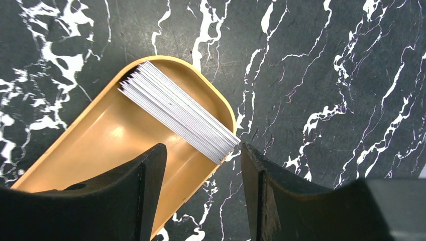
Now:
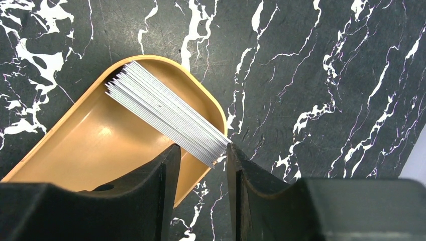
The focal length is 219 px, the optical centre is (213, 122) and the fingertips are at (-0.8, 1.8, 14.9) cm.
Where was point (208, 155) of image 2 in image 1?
[217, 154]
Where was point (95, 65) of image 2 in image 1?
[112, 65]
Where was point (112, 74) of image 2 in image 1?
[127, 74]
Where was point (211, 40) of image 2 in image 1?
[222, 41]
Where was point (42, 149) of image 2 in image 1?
[62, 144]
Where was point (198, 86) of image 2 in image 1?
[208, 85]
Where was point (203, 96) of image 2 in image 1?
[213, 95]
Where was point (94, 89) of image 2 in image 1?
[110, 88]
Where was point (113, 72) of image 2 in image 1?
[128, 72]
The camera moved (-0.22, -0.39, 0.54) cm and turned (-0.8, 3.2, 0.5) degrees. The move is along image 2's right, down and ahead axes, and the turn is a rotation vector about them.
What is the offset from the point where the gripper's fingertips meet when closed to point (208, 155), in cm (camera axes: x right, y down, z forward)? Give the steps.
Same point in image 1: (217, 154)
Lens distortion: small
Without the rotation = (217, 154) rotated by (0.8, -3.2, -0.5) degrees = (205, 151)
Parallax in y = 151 - 155 = -4 px, too small to triangulate
Depth ≈ 15.0 cm
Right of the camera = (x - centre x) * depth / focal length = (208 - 213) * 15.0 / 219 = -0.3 cm
Down from the camera = (y - centre y) * depth / focal length = (155 - 122) * 15.0 / 219 = 2.3 cm
Offset = (right, down, depth) - fingertips = (-0.3, 2.3, 15.0) - (-0.8, 1.8, 14.9) = (0.5, 0.5, 0.1) cm
Would the fingertips close on that exact spot? yes
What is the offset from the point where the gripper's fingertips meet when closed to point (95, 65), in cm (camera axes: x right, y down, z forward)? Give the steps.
Same point in image 1: (112, 65)
Lens distortion: small
Without the rotation = (112, 65) rotated by (0.8, -3.2, -0.5) degrees = (96, 61)
Parallax in y = 61 - 65 = -4 px, too small to triangulate
Depth ≈ 16.4 cm
Right of the camera = (x - centre x) * depth / focal length = (95 - 213) * 16.4 / 219 = -8.8 cm
Down from the camera = (y - centre y) * depth / focal length = (65 - 122) * 16.4 / 219 = -4.3 cm
Offset = (right, down, depth) - fingertips = (-8.8, -4.3, 16.4) - (-0.8, 1.8, 14.9) = (-8.0, -6.1, 1.5) cm
Would the fingertips close on that exact spot? no
